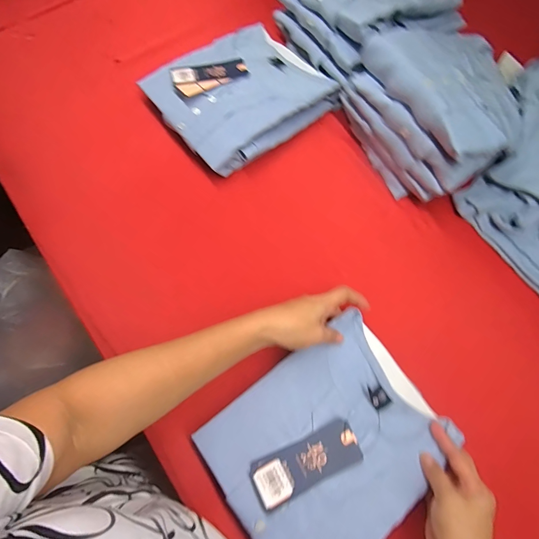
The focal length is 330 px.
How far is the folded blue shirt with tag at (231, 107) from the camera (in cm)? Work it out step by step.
Edges: (138, 82), (339, 90)
Real size: about 33.3 cm
Size in pixels = sqrt((339 - 138)^2 + (90 - 82)^2) = 201 px
Depth = focal length * real size / size in pixels = 330 * 33.3 / 201 = 54.7 cm
